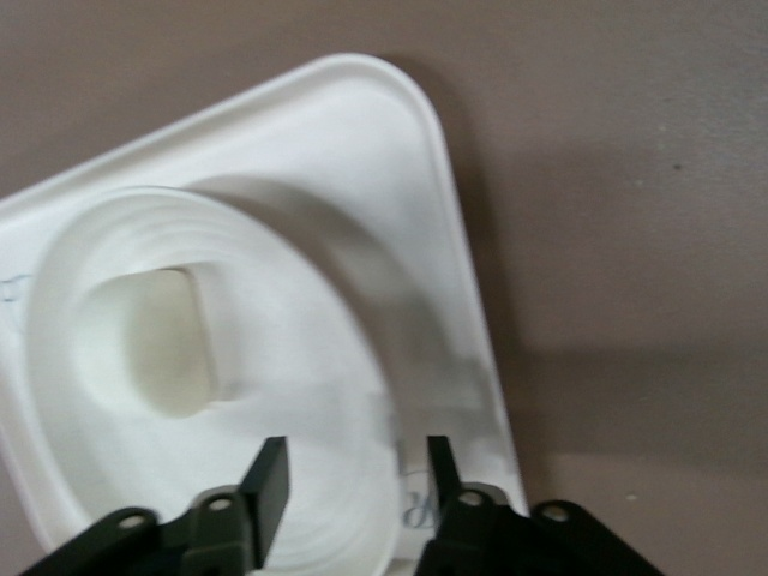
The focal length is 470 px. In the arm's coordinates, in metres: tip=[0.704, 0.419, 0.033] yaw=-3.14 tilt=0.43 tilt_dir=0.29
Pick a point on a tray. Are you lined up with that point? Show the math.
Tray: at (438, 180)
Spot straight below the gripper: (385, 423)
Offset right in the picture: about 0.019 m
Offset up in the picture: about 0.096 m
Picture right, in the arm's axes = (cos(yaw), sin(yaw)) = (cos(-3.14), sin(-3.14)) = (-1.000, -0.002)
Picture up, in the arm's axes = (-sin(yaw), cos(yaw)) = (0.002, -1.000)
Move = offset right * picture right + offset up * picture up = 0.019 * (-1.000, -0.002) + 0.096 * (0.002, -1.000) = (-0.019, -0.096) m
Target = tip + move = (0.704, 0.419) + (-0.019, -0.096) = (0.685, 0.323) m
Length of the move = sqrt((-0.019)^2 + (-0.096)^2) = 0.098 m
Lined up (within 0.02 m)? 0.098 >= 0.02, so no
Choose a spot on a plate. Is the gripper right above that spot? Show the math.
Plate: at (300, 361)
Spot straight below the gripper: (385, 423)
Offset right in the picture: about -0.041 m
Offset up in the picture: about 0.020 m
Picture right, in the arm's axes = (cos(yaw), sin(yaw)) = (cos(-3.14), sin(-3.14)) = (-1.000, -0.002)
Picture up, in the arm's axes = (-sin(yaw), cos(yaw)) = (0.002, -1.000)
Move = offset right * picture right + offset up * picture up = -0.041 * (-1.000, -0.002) + 0.020 * (0.002, -1.000) = (0.041, -0.020) m
Target = tip + move = (0.704, 0.419) + (0.041, -0.020) = (0.745, 0.399) m
Length of the move = sqrt(0.041^2 + (-0.020)^2) = 0.046 m
Lined up (within 0.02 m)? 0.046 >= 0.02, so no
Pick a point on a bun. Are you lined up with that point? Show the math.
Bun: at (150, 342)
Spot straight below the gripper: (385, 423)
Offset right in the picture: about -0.087 m
Offset up in the picture: about 0.035 m
Picture right, in the arm's axes = (cos(yaw), sin(yaw)) = (cos(-3.14), sin(-3.14)) = (-1.000, -0.002)
Picture up, in the arm's axes = (-sin(yaw), cos(yaw)) = (0.002, -1.000)
Move = offset right * picture right + offset up * picture up = -0.087 * (-1.000, -0.002) + 0.035 * (0.002, -1.000) = (0.087, -0.035) m
Target = tip + move = (0.704, 0.419) + (0.087, -0.035) = (0.791, 0.384) m
Length of the move = sqrt(0.087^2 + (-0.035)^2) = 0.094 m
Lined up (within 0.02 m)? 0.094 >= 0.02, so no
